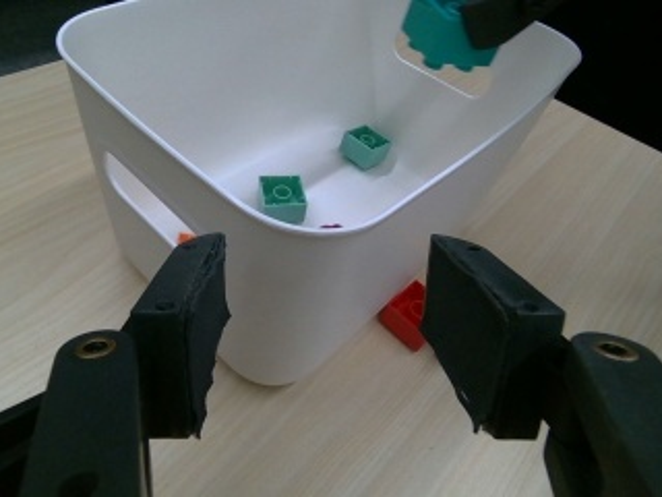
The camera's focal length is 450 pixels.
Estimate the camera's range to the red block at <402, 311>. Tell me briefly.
Its depth is about 29.7 cm.
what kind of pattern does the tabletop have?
it has a light wood grain pattern.
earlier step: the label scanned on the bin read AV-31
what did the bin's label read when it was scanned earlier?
it read AV-31
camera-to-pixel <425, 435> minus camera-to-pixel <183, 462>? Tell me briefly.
by 3.8 cm
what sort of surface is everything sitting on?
it's all on a pale wooden-looking tabletop.
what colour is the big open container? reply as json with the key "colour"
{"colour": "white"}
